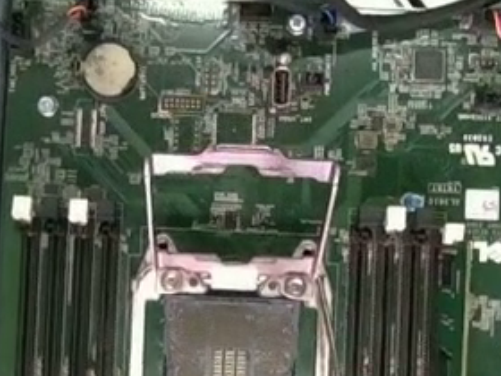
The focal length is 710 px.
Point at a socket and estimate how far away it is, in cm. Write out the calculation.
Location: (226, 342)
Endpoints: (163, 345), (301, 345)
Size in pixels = 301 − 163 = 138 px
Physical size ≈ 5.2 cm
Distance from the camera = focal length × physical size ÷ size in pixels = 710 × 5.2 ÷ 138 = 26.8 cm
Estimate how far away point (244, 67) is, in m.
0.275
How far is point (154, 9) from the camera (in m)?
0.276
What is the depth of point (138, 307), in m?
0.270
